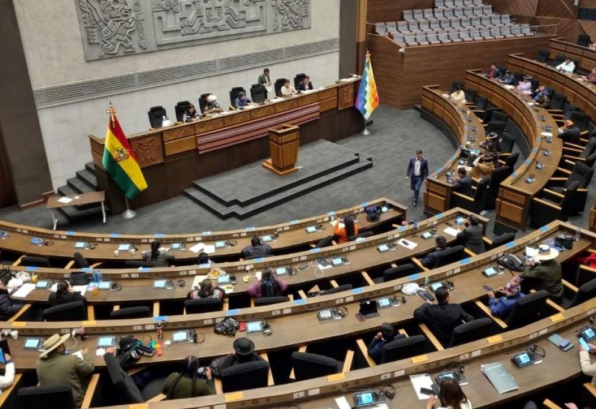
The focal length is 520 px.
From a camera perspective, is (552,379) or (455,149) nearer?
(552,379)

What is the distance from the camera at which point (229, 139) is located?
10.4m

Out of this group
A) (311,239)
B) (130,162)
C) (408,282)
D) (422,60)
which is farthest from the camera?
(422,60)

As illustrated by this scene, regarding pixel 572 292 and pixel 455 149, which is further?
pixel 455 149

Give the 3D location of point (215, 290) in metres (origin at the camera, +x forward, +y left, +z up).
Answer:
(5.71, 0.90, -0.95)

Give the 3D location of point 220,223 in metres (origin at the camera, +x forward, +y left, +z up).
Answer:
(9.05, 1.35, -0.33)

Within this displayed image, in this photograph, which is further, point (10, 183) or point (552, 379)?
point (10, 183)

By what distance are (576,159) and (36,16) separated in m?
9.93

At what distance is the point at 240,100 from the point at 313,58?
3.97 m

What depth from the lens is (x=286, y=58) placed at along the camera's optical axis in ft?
44.4

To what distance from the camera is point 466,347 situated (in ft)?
14.5

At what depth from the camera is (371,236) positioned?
23.2ft

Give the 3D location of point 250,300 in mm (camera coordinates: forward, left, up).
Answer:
(5969, 543, -1103)

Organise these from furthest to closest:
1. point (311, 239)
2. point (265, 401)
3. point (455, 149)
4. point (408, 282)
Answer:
1. point (455, 149)
2. point (311, 239)
3. point (408, 282)
4. point (265, 401)

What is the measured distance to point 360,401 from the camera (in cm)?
402

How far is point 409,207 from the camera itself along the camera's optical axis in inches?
370

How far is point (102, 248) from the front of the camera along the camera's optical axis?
23.4 ft

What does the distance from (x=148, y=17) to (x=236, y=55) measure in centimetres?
240

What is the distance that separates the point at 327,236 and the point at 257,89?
5792mm

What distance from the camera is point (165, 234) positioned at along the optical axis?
7934 mm

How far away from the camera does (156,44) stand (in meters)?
10.8

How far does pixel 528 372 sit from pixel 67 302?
14.9ft

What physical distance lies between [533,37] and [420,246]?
12.3 metres
